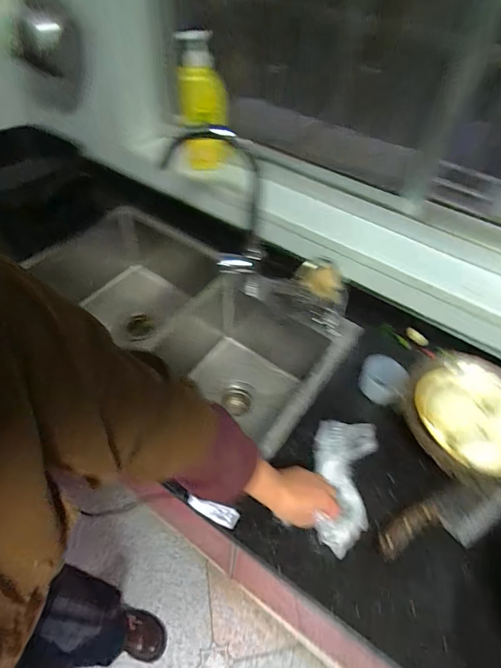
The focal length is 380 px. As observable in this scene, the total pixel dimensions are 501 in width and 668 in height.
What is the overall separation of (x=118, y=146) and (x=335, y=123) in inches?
25.74

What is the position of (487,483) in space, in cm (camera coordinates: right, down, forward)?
(37.0, 23.3, 59.1)

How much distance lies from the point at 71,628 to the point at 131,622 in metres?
0.527

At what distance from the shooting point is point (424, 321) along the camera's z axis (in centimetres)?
79.0

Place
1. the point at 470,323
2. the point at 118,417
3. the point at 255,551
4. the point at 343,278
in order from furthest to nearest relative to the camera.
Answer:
the point at 343,278, the point at 470,323, the point at 255,551, the point at 118,417

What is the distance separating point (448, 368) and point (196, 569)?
0.940 m

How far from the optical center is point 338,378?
75.6cm

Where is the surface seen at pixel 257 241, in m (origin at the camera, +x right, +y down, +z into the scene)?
(0.018, -0.228, 0.932)

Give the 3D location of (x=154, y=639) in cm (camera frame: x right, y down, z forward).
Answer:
(-26.4, 83.9, 104.0)

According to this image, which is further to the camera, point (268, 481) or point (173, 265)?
point (173, 265)

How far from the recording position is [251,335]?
978 millimetres

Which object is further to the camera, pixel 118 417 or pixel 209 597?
pixel 209 597

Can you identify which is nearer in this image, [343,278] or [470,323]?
[470,323]

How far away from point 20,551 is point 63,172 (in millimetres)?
1090

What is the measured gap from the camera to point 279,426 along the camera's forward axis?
0.676 meters

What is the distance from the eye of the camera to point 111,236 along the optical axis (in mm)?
1105

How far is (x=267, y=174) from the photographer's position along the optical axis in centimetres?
92.6

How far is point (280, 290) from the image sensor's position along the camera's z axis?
84.2 cm

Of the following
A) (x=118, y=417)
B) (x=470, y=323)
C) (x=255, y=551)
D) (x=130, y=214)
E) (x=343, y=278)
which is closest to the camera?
(x=118, y=417)

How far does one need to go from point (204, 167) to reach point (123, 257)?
37.1 cm

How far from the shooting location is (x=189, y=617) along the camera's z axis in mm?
1069

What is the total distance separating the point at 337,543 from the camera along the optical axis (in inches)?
20.75

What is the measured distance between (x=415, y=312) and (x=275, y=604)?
0.877 meters
